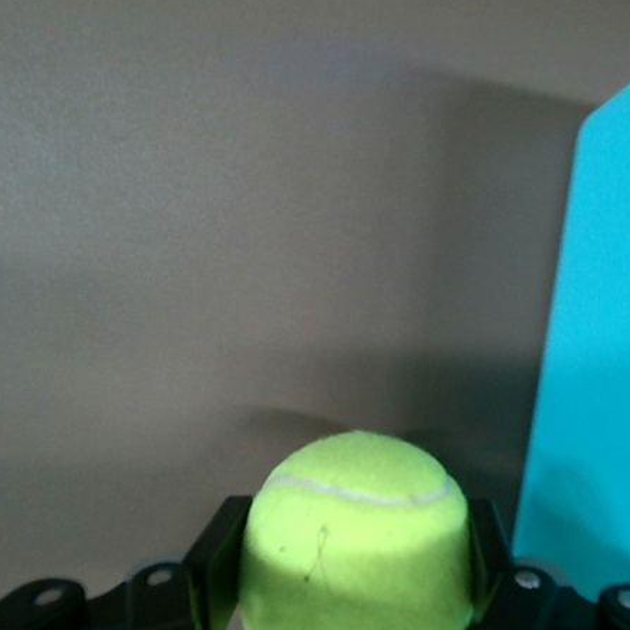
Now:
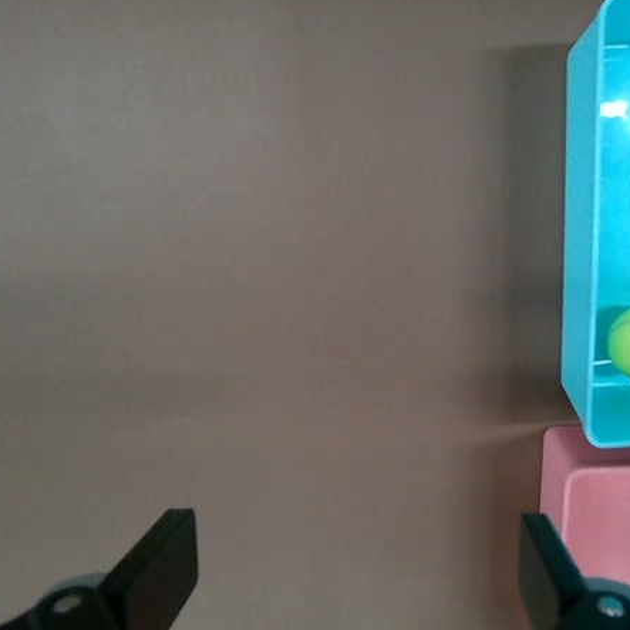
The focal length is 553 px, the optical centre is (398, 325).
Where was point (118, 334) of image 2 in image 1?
out of view
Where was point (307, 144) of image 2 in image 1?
out of view
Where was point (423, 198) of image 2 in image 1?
[182, 440]
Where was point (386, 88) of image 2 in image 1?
[134, 160]
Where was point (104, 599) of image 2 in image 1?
on the gripper
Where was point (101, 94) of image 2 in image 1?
out of view
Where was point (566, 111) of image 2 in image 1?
[547, 304]
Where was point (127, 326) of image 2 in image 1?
out of view
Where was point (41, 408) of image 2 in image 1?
out of view
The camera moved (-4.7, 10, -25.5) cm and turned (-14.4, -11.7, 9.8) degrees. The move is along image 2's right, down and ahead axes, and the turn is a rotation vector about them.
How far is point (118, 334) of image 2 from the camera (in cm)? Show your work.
Same point in image 1: out of view, so can't triangulate
Depth ≈ 46.9 cm
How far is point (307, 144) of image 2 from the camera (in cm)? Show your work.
Same point in image 1: out of view, so can't triangulate
Depth ≈ 42.7 cm
